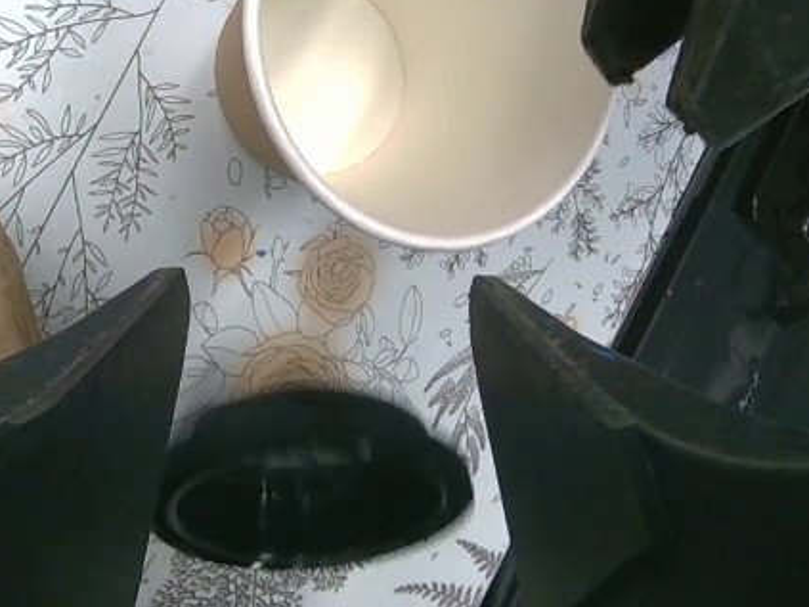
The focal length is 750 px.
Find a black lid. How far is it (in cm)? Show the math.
Location: (291, 479)
Edges: (307, 391), (316, 565)
Apparent span = √((316 − 307)² + (565 − 391)²) = 174 px
Actual span ≈ 5.6 cm
Distance from the camera = focal length × actual span ÷ apparent span = 750 × 5.6 ÷ 174 = 24.1 cm
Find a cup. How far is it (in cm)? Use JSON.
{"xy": [406, 69], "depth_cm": 23.9}
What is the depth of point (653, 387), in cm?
8.9
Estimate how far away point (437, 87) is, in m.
0.223
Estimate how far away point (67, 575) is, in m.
0.085
